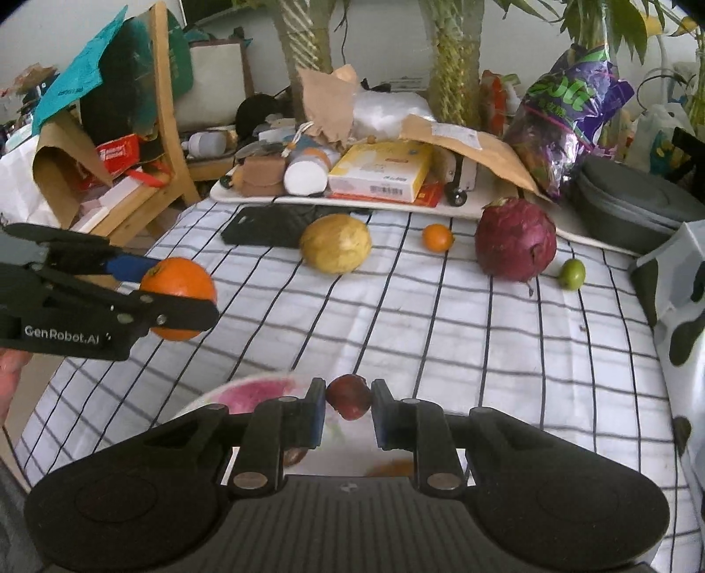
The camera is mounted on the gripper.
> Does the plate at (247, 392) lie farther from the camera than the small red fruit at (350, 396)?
yes
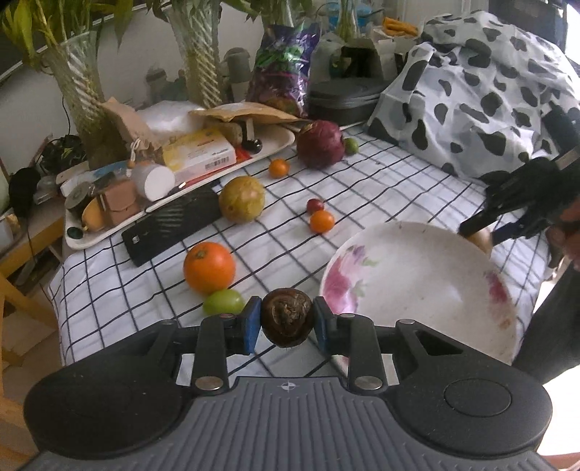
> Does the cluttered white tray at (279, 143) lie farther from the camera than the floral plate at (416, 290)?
yes
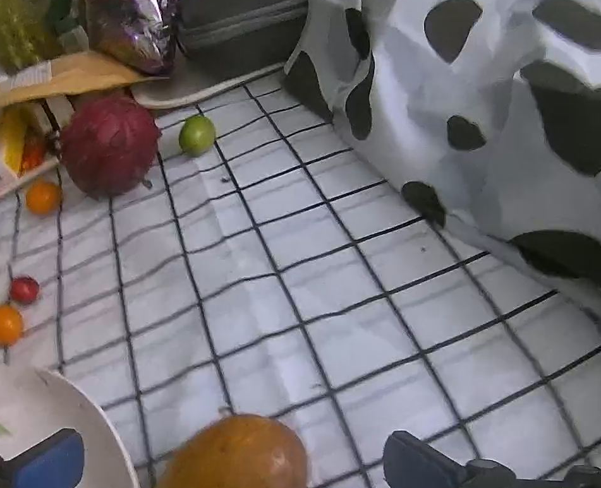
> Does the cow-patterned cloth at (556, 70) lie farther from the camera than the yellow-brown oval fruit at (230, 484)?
yes
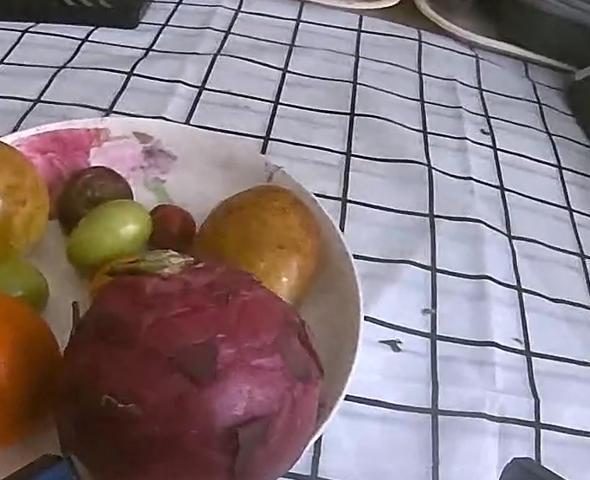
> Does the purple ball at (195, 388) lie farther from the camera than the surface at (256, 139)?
no
